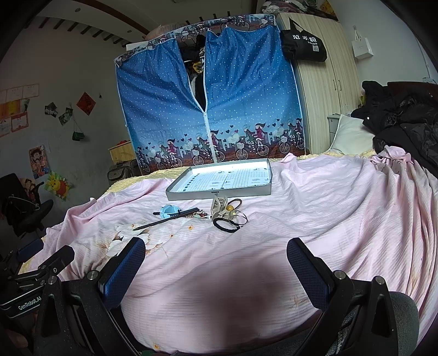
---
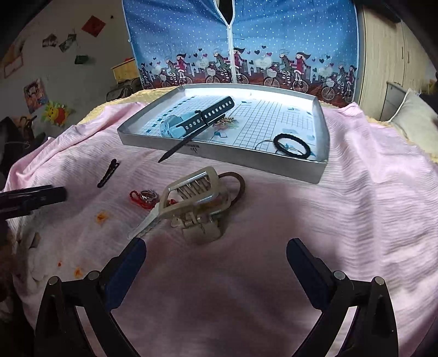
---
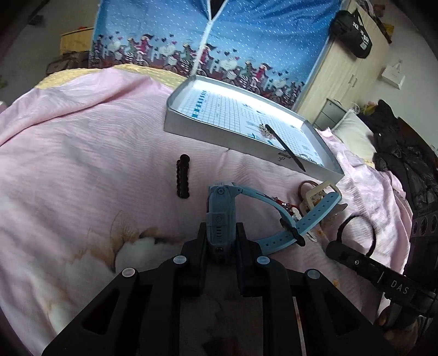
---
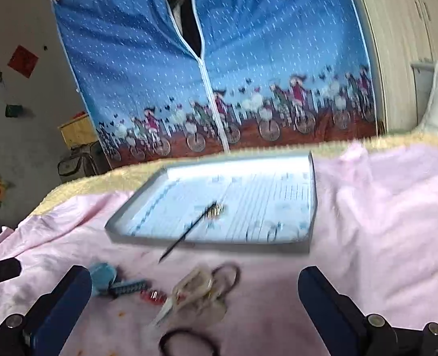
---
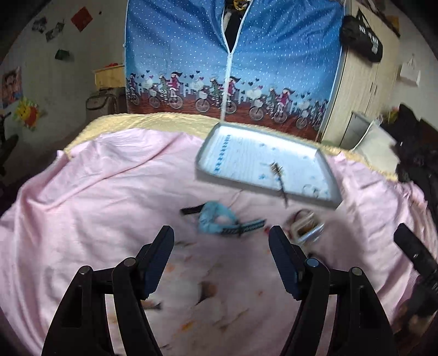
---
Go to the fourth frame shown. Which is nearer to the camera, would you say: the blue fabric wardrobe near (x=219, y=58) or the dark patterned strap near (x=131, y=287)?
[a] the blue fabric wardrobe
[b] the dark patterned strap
[b]
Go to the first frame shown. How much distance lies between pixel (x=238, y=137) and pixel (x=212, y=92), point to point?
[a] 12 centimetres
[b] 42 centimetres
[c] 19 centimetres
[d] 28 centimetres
[b]
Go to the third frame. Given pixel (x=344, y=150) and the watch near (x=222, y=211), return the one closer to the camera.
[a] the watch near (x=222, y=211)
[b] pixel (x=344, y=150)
[a]
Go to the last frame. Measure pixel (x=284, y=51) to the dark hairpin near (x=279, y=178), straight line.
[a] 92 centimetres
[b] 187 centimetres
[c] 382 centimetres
[a]
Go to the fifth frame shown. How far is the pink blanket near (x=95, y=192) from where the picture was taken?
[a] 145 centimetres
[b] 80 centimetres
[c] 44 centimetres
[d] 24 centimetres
[d]
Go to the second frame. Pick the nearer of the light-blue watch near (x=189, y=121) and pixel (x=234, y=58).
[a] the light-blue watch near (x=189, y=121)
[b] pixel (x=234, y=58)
[a]
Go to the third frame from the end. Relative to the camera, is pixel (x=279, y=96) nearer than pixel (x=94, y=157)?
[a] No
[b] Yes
[a]
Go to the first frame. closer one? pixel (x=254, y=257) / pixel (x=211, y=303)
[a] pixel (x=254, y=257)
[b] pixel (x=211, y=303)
[b]
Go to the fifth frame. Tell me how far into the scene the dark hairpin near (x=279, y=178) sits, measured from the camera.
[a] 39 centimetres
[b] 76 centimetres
[a]
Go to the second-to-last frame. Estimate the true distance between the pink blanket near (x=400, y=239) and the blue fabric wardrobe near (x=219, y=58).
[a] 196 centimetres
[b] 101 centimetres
[b]
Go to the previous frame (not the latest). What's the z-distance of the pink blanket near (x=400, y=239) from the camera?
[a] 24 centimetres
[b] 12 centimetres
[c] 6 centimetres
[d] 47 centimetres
[a]
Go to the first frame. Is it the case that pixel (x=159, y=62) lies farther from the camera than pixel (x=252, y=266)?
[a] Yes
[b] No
[a]
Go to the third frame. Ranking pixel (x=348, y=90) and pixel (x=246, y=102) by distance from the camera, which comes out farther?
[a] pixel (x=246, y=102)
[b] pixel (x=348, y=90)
[b]
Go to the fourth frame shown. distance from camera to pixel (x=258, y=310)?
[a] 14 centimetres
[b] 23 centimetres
[b]
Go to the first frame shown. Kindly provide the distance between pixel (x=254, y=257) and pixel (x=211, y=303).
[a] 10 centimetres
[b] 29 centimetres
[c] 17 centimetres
[a]
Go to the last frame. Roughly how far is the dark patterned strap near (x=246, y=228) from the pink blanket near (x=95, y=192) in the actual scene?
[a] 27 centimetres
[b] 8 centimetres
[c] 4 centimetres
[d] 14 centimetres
[a]
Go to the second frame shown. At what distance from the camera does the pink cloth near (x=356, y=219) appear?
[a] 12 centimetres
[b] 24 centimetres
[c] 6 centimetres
[a]
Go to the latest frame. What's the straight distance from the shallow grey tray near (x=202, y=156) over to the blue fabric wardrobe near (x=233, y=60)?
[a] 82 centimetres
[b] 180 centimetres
[a]
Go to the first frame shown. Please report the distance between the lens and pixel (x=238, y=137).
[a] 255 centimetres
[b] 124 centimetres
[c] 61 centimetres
[b]
